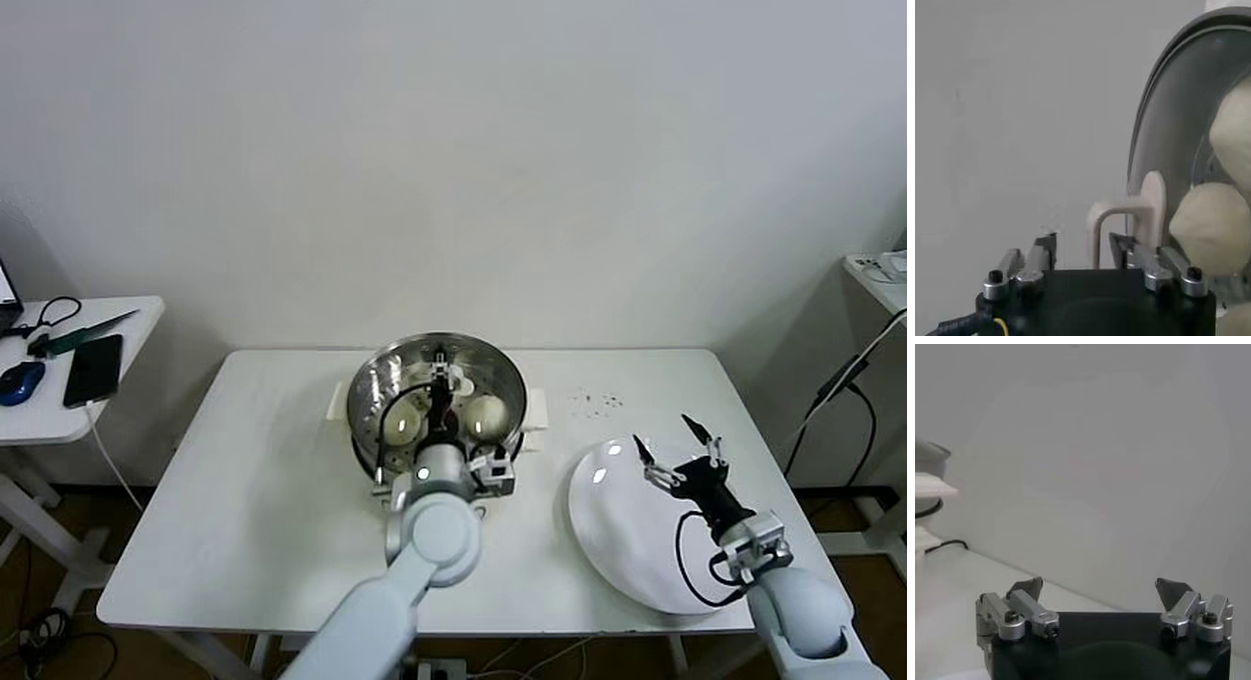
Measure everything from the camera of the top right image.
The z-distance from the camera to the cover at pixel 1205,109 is 265 millimetres.
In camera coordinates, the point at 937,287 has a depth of 515 millimetres.
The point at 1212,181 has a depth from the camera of 287 millimetres.
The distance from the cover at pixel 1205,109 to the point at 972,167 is 374 millimetres.
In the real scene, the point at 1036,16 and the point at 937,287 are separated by 488 millimetres, point to point.
